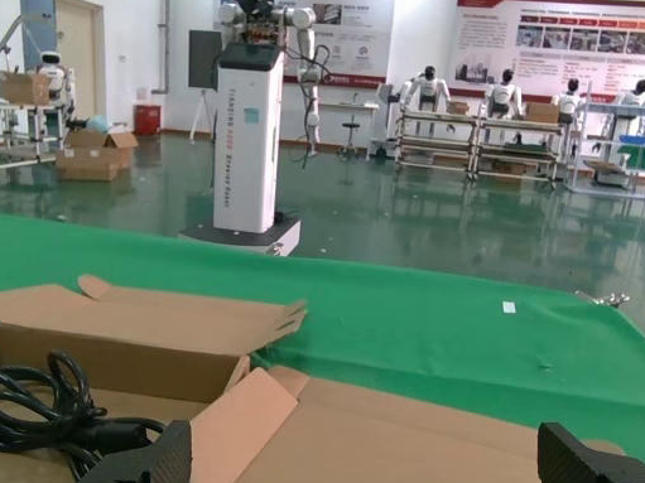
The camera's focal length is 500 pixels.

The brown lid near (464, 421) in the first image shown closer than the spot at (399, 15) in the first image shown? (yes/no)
yes
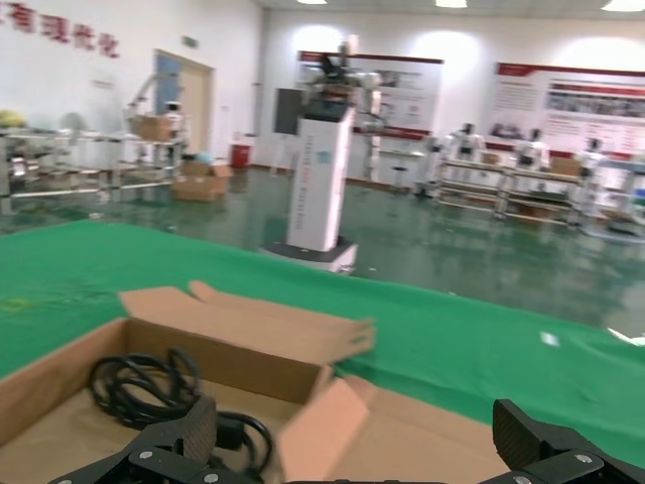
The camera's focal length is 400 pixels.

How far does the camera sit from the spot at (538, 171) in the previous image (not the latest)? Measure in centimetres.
572 centimetres
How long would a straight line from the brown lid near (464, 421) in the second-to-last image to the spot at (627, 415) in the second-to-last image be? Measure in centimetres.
17 centimetres
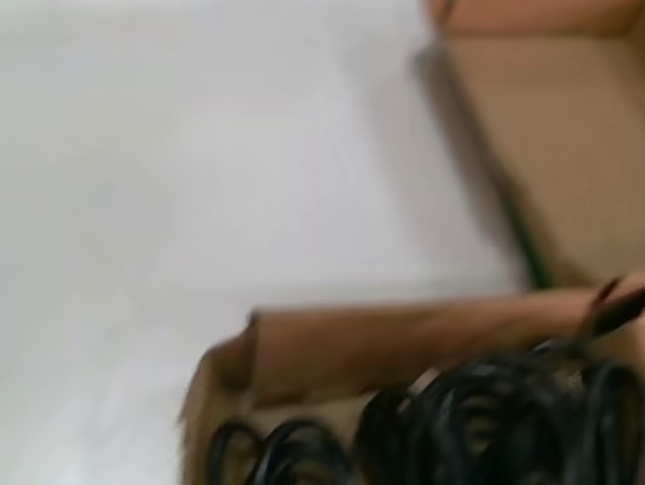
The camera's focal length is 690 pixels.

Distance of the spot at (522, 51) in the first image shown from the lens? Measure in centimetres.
590 centimetres
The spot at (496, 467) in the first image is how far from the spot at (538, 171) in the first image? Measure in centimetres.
592 centimetres
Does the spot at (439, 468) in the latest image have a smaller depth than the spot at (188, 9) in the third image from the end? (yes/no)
yes
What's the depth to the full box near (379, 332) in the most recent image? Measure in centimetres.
32 centimetres
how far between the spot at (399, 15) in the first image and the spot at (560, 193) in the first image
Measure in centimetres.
292 centimetres
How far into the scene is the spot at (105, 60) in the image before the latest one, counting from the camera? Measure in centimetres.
483 centimetres
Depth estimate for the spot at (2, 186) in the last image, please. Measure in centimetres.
38 centimetres
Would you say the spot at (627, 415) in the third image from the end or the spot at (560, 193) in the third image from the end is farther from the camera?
the spot at (560, 193) in the third image from the end
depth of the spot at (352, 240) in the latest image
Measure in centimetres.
40 centimetres
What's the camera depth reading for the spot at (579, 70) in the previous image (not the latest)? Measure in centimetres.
554 centimetres
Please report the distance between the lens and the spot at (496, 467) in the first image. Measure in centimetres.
39 centimetres
